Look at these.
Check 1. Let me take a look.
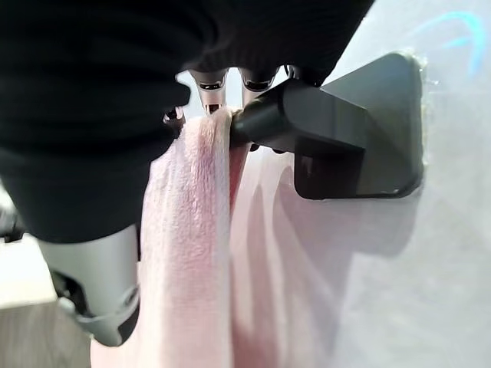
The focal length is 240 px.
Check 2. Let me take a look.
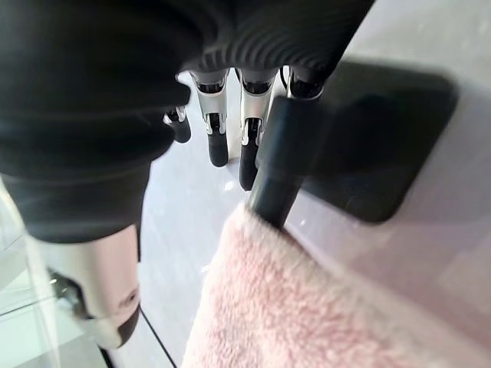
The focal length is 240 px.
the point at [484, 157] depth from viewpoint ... 12.6 cm
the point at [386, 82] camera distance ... 14.9 cm
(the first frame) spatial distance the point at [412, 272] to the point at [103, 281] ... 16.5 cm
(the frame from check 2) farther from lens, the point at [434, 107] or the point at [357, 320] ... the point at [434, 107]
